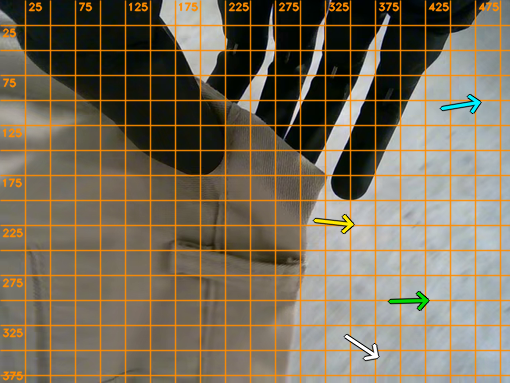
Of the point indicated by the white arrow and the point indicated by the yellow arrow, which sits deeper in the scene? the point indicated by the yellow arrow
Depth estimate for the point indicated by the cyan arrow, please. approximately 76.9 cm
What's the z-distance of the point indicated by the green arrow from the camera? approximately 56.9 cm
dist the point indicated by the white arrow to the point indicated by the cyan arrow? approximately 65.5 cm
